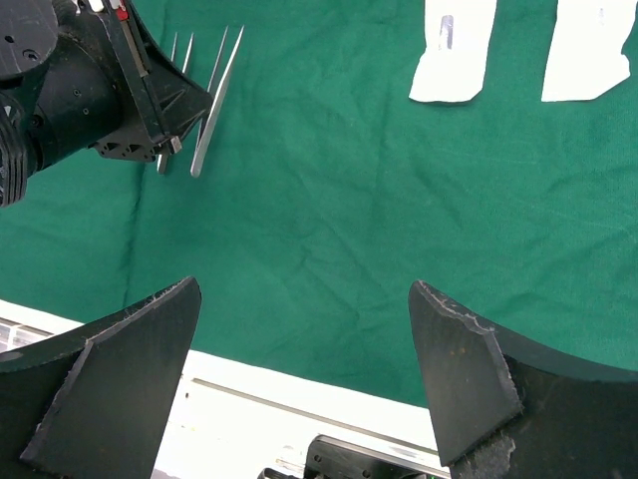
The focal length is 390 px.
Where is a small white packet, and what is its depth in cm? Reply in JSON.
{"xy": [451, 70], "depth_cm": 29.5}
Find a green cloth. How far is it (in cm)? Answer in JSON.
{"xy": [342, 190], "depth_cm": 32.2}
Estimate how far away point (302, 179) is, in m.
0.331
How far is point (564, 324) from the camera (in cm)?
27.4
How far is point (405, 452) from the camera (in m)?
0.305
